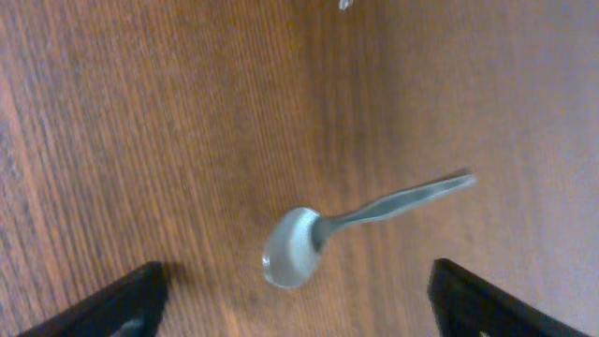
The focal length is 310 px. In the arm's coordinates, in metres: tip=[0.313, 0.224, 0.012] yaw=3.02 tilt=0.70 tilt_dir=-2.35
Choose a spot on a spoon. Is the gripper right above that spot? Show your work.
Spoon: at (304, 229)
Going straight down, the gripper lands at: (266, 259)
Gap right in the picture ≈ 0.017 m
Gap up in the picture ≈ 0.011 m
Picture right, in the arm's axes = (cos(yaw), sin(yaw)) = (cos(3.02), sin(3.02)) = (-0.993, 0.121)
Picture up, in the arm's axes = (-sin(yaw), cos(yaw)) = (-0.121, -0.993)
Move = gap right · picture right + gap up · picture up = 0.017 · (-0.993, 0.121) + 0.011 · (-0.121, -0.993) = (-0.018, -0.009) m
Target = tip + move = (0.313, 0.224) + (-0.018, -0.009) = (0.295, 0.215) m
Length of the move = √((-0.018)² + (-0.009)²) = 0.02012 m
Lined up (within 0.02 m)? 0.02012 ≥ 0.02, so no
